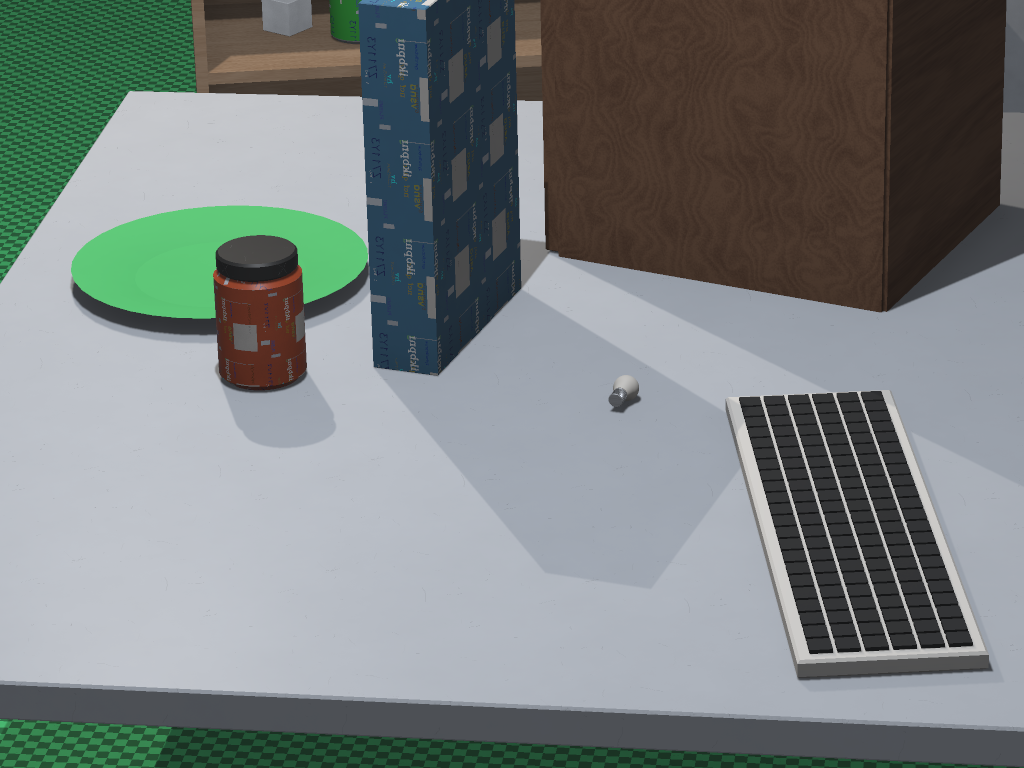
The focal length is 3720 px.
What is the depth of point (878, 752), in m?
2.46
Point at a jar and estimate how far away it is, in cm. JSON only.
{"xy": [259, 312], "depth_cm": 293.0}
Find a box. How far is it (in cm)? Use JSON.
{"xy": [439, 174], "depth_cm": 292.7}
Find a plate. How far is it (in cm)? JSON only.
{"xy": [183, 257], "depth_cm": 321.3}
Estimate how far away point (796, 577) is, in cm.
261.0
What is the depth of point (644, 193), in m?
3.14
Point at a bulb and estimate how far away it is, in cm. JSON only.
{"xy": [623, 390], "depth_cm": 291.1}
